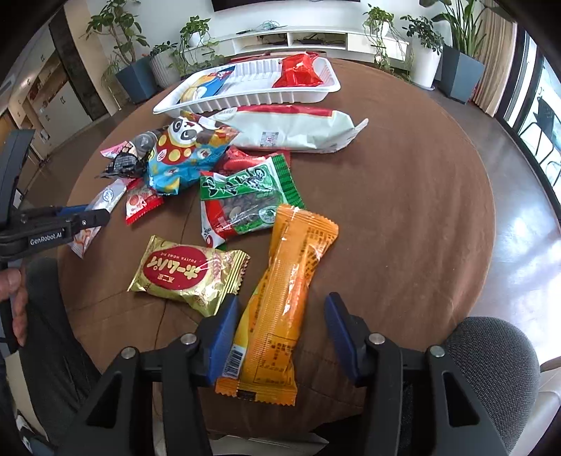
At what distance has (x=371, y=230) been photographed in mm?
148

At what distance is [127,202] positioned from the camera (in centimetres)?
17.0

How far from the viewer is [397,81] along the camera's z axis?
29.6 cm

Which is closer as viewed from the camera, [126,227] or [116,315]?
[116,315]

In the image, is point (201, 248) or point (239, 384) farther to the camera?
point (201, 248)

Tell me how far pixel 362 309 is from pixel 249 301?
6.9 cm

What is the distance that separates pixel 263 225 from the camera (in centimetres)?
14.8

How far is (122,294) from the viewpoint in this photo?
0.14 metres

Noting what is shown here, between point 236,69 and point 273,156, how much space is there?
33.7 cm

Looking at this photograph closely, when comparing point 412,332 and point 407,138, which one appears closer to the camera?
point 412,332

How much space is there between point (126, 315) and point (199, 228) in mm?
97

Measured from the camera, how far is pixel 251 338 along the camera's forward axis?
10.6cm

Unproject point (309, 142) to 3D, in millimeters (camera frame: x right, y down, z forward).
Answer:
(25, -90, 177)

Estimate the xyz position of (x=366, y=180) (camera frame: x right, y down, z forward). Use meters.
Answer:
(0.074, -0.054, 0.171)

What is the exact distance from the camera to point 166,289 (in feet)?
0.41

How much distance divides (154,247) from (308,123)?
0.553ft

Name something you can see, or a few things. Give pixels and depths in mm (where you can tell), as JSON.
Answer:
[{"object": "grey chair", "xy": [491, 368]}, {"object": "round brown table", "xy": [403, 210], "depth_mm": 153}, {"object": "orange snack packet", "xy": [295, 253], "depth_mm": 125}]

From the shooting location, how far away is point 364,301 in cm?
12.5
